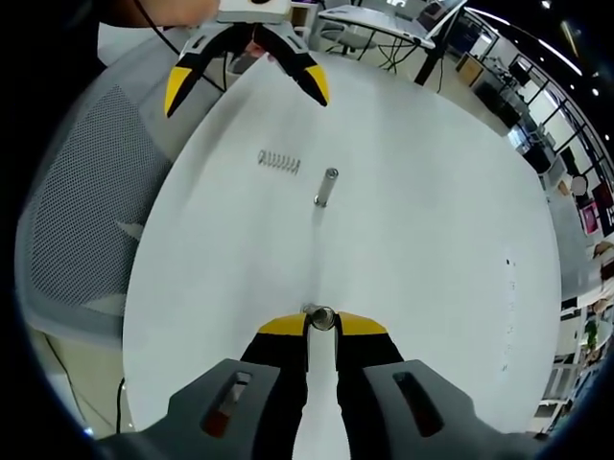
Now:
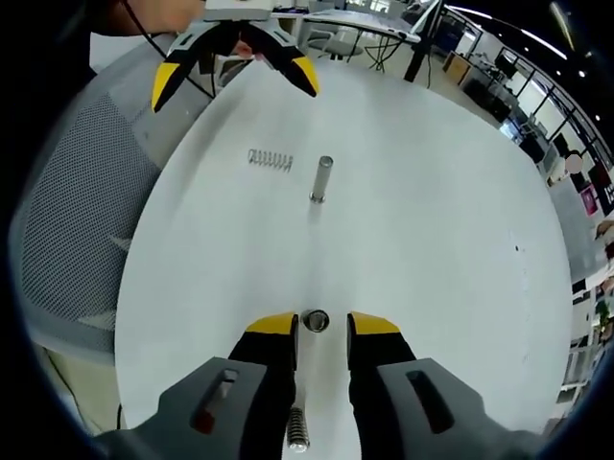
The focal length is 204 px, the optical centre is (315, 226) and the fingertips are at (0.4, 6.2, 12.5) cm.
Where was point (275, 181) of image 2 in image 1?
[282, 183]
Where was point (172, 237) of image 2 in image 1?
[182, 232]
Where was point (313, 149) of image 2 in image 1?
[320, 154]
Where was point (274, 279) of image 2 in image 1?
[278, 278]
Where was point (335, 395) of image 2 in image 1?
[320, 394]
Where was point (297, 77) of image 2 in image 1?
[309, 85]
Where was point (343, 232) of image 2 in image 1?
[343, 236]
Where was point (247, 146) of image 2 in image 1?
[257, 146]
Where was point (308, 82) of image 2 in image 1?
[319, 92]
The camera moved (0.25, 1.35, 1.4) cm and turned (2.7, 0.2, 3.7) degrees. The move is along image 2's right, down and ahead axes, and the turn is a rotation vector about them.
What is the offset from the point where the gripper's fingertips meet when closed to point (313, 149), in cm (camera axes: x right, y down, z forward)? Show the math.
Match in image 1: (320, 154)
Lens distortion: small
Corrected for the turn = (320, 154) rotated by (-2.7, -0.2, -3.7) degrees = (315, 164)
Shift in y = 164 - 149 = 15 px
Pixels from centre = 164 - 226 = -62 px
Depth = (focal length * move down - pixels from centre * move ahead) / shift = (204 * 1.35 - (-62) * 1.4) / 15 = (275.4 - (-86.8)) / 15 = 362.2 / 15 = 24.1 cm
Right of the camera ~ -0.3 cm
Down from the camera ~ -9.6 cm
Offset = (right, down, depth) - fingertips = (-0.3, -9.6, 24.1) - (0.4, 6.2, 12.5) = (-0.7, -15.8, 11.6) cm
Is that point where the fingertips would close? no
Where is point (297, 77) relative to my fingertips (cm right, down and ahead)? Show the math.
Match in image 1: (309, 85)
Lens distortion: too large to triangulate
Depth by eye ~ 16.3 cm
Right of the camera ~ -1.8 cm
Down from the camera ~ -14.9 cm
Offset = (right, down, depth) - fingertips = (-1.8, -14.9, 16.3) - (0.4, 6.2, 12.5) = (-2.2, -21.1, 3.8) cm
Is that point where the fingertips would close? no
